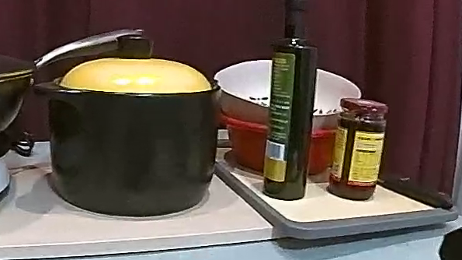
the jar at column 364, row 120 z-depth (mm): 578
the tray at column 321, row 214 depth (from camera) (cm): 55.3
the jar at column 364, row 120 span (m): 0.132
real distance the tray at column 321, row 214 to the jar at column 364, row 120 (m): 0.138
